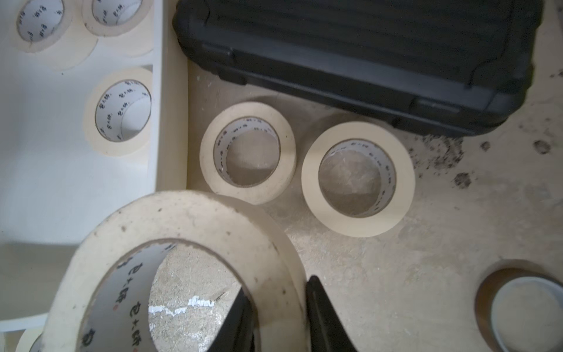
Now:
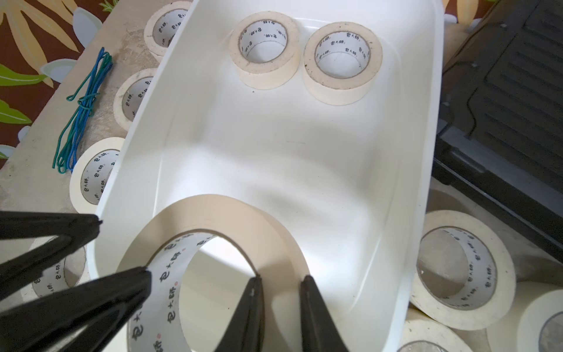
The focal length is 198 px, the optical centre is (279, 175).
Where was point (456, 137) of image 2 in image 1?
[201, 30]
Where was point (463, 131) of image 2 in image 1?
[202, 21]
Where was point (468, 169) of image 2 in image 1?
[222, 55]
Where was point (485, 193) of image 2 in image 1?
[256, 73]
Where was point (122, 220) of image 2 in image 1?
out of view
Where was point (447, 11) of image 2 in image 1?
out of view
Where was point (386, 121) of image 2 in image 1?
hidden
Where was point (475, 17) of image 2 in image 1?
out of view
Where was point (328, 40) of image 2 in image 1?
out of view
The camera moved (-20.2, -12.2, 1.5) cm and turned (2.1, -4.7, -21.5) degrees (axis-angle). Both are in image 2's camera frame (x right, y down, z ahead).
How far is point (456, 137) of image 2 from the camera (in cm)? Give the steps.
Match in image 1: (201, 30)
Lens distortion: small, but non-square pixels can throw off triangulation
Estimated depth ≈ 21.1 cm
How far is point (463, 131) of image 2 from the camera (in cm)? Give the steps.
Match in image 1: (202, 21)
Lens distortion: small, but non-square pixels can throw off triangulation
Estimated depth ≈ 20.9 cm
